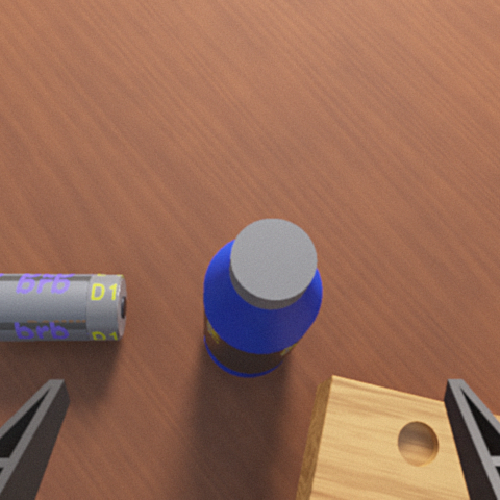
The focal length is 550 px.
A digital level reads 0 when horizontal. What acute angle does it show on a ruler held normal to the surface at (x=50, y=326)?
41°
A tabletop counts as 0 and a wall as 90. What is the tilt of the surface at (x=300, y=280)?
0°
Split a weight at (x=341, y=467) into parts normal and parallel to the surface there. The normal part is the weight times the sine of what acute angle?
90°
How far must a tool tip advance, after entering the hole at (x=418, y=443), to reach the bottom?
7 millimetres
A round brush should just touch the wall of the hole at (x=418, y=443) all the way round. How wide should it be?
20 millimetres
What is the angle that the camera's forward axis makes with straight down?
21°
